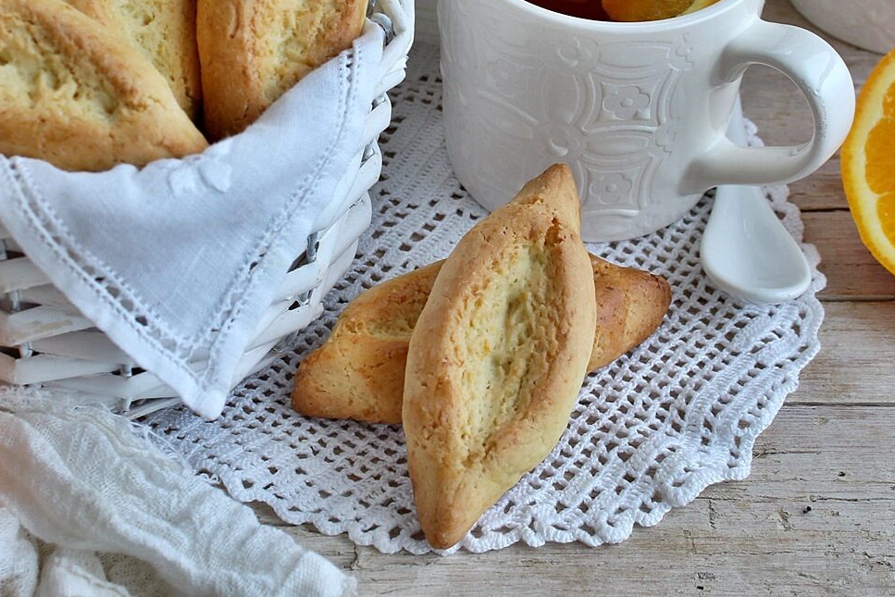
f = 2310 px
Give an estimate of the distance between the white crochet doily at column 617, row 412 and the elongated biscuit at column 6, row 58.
around 7.1 inches

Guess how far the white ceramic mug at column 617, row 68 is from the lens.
around 23.4 inches

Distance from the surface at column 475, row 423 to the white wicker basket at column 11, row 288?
around 4.5 inches

